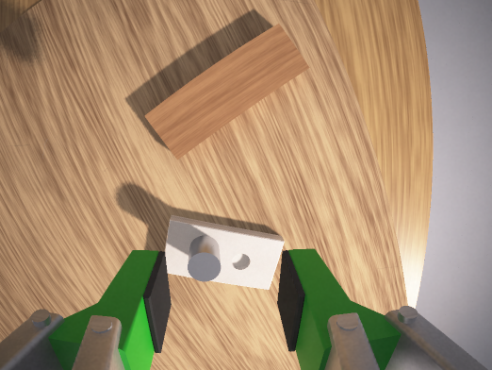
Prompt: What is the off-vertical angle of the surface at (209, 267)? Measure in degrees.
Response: About 90 deg.

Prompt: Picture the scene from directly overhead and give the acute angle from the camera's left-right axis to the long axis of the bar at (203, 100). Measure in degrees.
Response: About 35 deg.

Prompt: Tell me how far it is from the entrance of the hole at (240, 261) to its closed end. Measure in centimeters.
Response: About 0.4 centimetres.

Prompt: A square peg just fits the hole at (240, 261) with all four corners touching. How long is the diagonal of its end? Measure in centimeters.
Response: About 1.1 centimetres.

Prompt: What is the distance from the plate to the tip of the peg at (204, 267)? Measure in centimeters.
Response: About 2.2 centimetres.

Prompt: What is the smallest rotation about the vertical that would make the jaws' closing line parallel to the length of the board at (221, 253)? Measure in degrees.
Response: About 13 deg.

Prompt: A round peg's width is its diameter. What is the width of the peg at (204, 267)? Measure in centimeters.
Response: About 1.8 centimetres.

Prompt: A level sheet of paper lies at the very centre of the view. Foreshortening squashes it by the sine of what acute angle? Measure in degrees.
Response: About 75 deg.

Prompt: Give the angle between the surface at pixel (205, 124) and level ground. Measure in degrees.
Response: About 0 deg.

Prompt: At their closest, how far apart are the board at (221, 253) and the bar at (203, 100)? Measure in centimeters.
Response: About 3.5 centimetres.

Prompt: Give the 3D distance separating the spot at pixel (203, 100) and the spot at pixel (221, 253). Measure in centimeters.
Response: About 8.8 centimetres.

